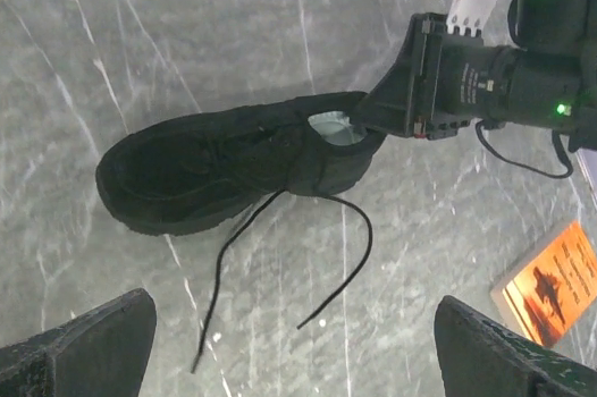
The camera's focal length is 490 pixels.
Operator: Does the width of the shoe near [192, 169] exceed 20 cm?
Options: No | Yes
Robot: No
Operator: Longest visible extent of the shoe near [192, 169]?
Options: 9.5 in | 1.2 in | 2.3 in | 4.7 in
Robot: 9.5 in
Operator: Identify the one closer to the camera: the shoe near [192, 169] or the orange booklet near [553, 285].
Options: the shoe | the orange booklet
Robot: the shoe
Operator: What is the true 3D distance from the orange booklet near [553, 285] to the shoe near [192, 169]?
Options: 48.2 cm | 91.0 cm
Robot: 48.2 cm
